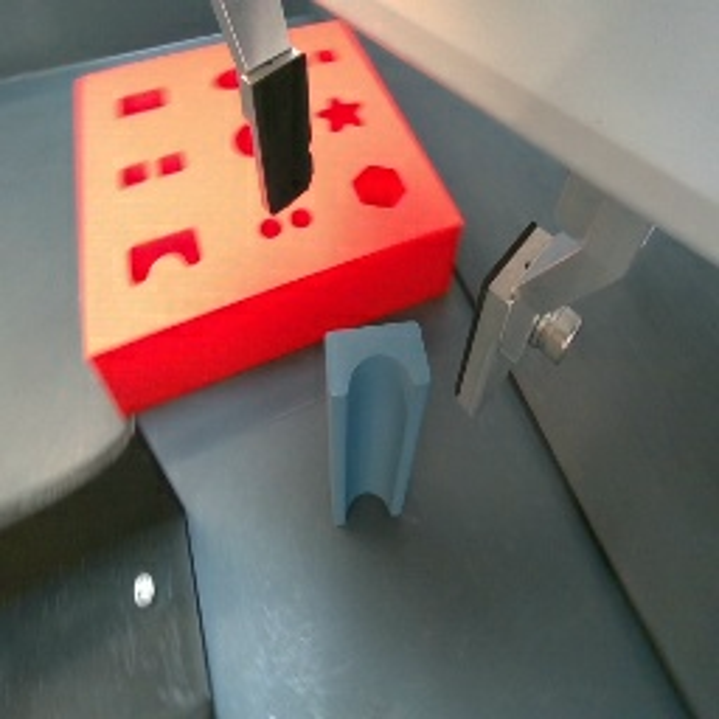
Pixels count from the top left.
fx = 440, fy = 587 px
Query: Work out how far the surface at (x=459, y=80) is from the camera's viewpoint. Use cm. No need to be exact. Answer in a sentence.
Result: Looking through the camera, the surface at (x=459, y=80) is about 8 cm away.
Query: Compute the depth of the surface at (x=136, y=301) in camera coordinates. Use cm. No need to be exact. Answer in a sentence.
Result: The z-distance from the camera to the surface at (x=136, y=301) is 25 cm.
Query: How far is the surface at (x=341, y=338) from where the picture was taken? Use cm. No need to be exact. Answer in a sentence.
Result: The range from the camera to the surface at (x=341, y=338) is 17 cm.
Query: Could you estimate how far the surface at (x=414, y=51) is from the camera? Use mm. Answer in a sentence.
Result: From where the picture was taken, the surface at (x=414, y=51) is about 84 mm away.
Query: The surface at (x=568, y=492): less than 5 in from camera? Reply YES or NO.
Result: NO
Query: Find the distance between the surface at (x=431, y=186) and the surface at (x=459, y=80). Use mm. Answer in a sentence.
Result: The real-world distance between the surface at (x=431, y=186) and the surface at (x=459, y=80) is approximately 225 mm.
